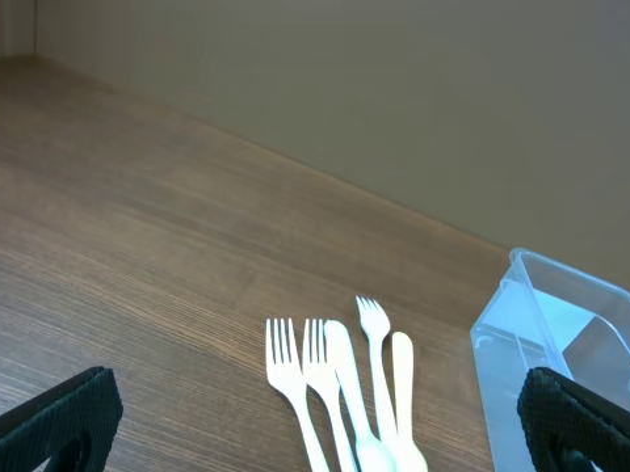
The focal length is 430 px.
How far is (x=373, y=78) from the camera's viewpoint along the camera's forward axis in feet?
1.794

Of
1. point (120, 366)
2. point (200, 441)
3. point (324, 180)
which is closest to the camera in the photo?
point (200, 441)

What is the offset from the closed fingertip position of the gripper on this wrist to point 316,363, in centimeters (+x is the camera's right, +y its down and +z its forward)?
(0.1, 6.3, 22.8)

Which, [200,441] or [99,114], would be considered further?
[99,114]

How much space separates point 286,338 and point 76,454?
25.9 cm

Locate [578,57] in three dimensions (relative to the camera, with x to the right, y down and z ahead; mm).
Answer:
(305, -207, 482)

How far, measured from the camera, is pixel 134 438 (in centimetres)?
24.0

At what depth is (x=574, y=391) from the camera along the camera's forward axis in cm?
7.7

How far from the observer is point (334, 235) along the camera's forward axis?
1.614 ft

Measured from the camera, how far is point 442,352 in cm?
38.7

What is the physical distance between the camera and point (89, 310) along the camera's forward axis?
0.986ft

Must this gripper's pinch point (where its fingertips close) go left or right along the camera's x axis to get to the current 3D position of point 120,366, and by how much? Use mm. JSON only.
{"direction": "left", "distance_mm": 126}

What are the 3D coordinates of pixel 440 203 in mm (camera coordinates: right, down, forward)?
(180, -46, 609)

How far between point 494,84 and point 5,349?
546 millimetres

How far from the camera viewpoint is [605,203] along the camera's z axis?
1.817ft

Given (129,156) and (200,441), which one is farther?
(129,156)

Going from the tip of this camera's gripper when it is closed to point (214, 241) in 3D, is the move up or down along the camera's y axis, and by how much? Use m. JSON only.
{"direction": "up", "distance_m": 0.028}

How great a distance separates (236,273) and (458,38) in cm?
38.0

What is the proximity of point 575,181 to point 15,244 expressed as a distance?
0.618m

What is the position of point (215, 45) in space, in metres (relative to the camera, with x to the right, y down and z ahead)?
(-0.133, -0.256, 0.572)

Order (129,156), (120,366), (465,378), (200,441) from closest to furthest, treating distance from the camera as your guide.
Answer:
(200,441) < (120,366) < (465,378) < (129,156)

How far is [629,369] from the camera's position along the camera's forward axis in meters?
0.395

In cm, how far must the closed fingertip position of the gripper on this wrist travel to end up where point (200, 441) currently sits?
19.1

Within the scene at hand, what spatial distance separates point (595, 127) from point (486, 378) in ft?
1.173

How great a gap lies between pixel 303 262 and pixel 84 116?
1.108 feet

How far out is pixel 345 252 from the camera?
46.9cm

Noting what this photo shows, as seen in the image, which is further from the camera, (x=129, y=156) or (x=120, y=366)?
(x=129, y=156)
